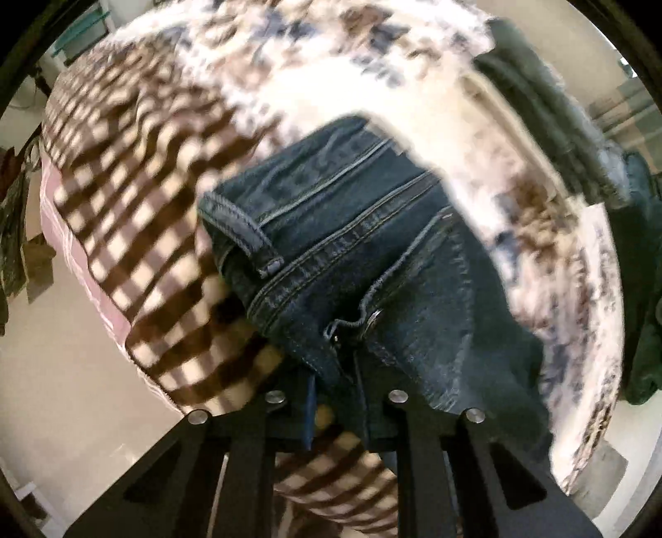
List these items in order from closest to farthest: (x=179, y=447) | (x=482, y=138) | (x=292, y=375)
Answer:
1. (x=179, y=447)
2. (x=292, y=375)
3. (x=482, y=138)

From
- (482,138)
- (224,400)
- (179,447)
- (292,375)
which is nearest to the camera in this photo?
(179,447)

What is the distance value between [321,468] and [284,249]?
6.09 inches

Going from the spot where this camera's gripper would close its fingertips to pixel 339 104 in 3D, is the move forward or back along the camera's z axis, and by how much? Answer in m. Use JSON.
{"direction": "forward", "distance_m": 0.054}

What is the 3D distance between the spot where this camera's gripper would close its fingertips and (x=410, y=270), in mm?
58

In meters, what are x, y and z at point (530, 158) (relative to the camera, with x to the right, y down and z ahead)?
(0.294, -0.178, 0.260)

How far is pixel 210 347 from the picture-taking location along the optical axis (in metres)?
0.136

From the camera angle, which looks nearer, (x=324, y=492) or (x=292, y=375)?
(x=292, y=375)

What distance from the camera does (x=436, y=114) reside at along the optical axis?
8.52 inches

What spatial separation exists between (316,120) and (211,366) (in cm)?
19.5

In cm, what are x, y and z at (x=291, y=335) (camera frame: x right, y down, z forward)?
(-1.7, 2.4, 10.3)

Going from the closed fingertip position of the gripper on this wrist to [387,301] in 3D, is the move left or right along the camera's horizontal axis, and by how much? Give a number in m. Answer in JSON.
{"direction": "right", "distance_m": 0.028}

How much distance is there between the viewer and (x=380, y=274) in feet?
0.418

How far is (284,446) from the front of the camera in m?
0.060

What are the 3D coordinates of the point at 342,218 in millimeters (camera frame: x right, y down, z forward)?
(5, -30, 127)

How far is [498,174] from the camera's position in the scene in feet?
0.761

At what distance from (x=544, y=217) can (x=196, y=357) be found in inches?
16.09

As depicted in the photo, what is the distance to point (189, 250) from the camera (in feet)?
0.461

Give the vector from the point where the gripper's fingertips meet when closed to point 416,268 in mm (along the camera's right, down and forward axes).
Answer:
(46, -40, 7)

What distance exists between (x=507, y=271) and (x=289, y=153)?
0.725 feet

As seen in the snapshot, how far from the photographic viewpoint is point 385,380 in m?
0.081

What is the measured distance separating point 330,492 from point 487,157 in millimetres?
368

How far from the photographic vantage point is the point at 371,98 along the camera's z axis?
0.196 meters

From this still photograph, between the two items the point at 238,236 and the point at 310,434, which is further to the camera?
the point at 238,236

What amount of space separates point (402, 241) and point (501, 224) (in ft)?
0.538

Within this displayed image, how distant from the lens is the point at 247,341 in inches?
5.53

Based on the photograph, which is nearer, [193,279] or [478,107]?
[193,279]
